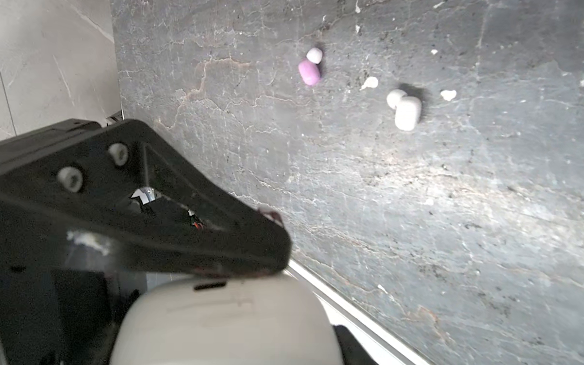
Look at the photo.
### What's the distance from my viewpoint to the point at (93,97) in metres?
0.602 meters or so.

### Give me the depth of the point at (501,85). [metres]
Its depth is about 0.212 meters.

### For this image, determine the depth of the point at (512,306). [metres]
It's roughly 0.251 meters from the lens.

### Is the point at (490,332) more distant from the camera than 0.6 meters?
No

